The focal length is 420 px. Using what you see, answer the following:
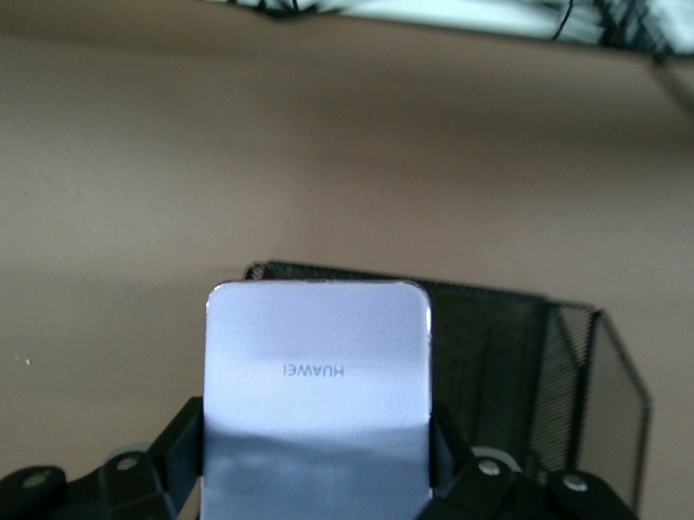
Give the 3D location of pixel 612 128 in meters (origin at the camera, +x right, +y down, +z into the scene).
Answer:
(0.230, -0.117, 0.364)

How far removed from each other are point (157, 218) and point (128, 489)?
10.66 inches

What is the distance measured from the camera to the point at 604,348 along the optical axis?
0.28m

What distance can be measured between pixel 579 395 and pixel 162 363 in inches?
12.53

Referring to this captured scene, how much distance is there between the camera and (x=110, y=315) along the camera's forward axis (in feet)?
1.09

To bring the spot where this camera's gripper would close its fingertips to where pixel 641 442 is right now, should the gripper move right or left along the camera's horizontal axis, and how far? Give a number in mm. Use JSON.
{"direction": "right", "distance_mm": 179}

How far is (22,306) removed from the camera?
0.33 m

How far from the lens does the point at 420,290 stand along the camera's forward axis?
0.14 m

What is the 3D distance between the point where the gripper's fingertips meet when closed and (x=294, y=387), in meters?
0.03

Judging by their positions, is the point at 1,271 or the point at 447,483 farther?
the point at 1,271

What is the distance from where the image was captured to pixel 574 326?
0.32 m

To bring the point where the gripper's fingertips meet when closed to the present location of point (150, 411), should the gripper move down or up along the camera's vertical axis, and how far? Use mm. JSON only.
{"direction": "down", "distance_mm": 61}

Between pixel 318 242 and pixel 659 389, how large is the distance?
0.33 meters

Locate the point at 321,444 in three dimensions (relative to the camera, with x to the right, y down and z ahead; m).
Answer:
(-0.009, 0.059, 0.134)

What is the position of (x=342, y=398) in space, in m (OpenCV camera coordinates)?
(-0.002, 0.044, 0.135)

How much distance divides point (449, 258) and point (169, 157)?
9.56 inches

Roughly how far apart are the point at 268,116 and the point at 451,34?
0.557 feet

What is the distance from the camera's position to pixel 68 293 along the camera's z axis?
1.082 feet

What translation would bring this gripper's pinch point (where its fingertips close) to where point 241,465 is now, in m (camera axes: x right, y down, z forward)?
(-0.024, 0.006, -0.030)

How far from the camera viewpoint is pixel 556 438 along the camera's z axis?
1.054ft

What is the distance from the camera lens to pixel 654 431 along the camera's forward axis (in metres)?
0.37

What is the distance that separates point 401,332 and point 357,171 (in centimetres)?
23.1

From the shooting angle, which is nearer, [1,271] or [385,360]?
[385,360]

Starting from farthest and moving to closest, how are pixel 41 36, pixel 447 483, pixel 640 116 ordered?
pixel 640 116 > pixel 41 36 > pixel 447 483

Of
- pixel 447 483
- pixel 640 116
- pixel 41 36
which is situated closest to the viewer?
pixel 447 483

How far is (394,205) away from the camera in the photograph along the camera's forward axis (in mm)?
349

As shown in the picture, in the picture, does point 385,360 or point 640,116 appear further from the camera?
point 640,116
